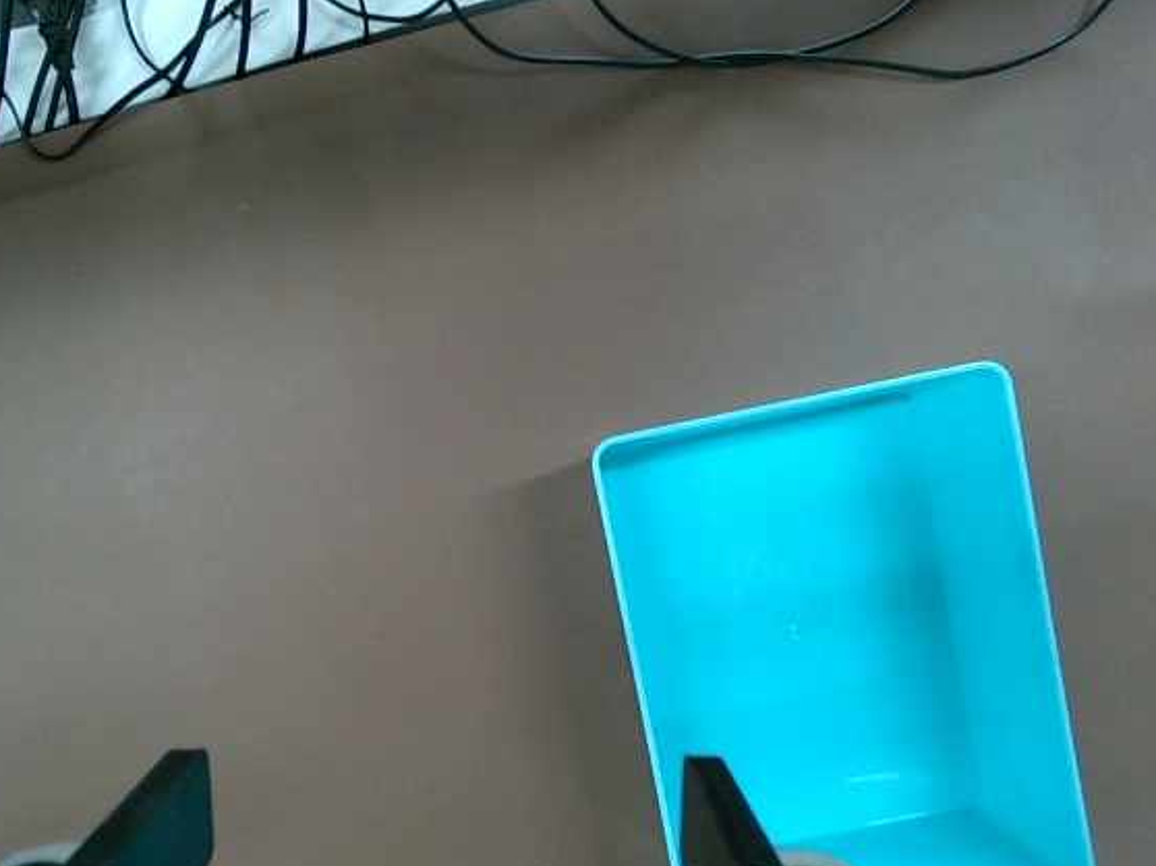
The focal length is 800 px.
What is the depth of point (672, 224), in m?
0.555
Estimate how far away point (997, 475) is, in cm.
47.3
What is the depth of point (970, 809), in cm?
55.5
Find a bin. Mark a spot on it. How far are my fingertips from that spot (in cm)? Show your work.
Where the fingertips would meet: at (453, 773), depth: about 16.4 cm
Bin: at (833, 645), depth: about 55.7 cm
Ahead = object depth - fingertip depth = 55.7 - 16.4 = 39.3 cm
Right of the fingertips: about 23.9 cm
Down from the fingertips: about 5.4 cm
Distance = sqrt(ahead^2 + right^2 + down^2) = sqrt(39.3^2 + 23.9^2 + 5.4^2) = 46.3 cm
